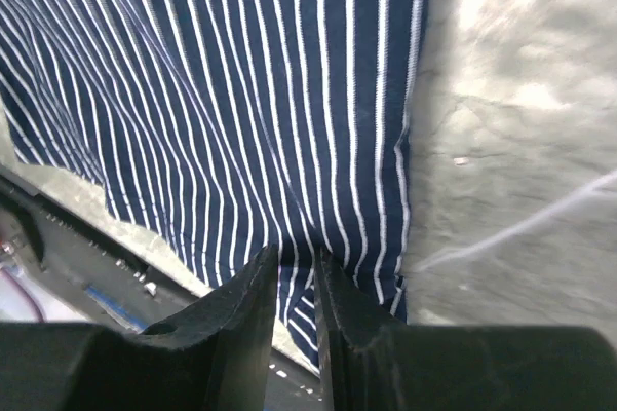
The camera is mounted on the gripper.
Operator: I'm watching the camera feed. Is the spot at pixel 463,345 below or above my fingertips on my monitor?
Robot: below
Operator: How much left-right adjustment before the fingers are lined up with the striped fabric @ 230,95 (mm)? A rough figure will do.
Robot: left 20 mm
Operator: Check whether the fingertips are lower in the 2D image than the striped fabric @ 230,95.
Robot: yes
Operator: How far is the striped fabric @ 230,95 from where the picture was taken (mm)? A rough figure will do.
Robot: 130 mm
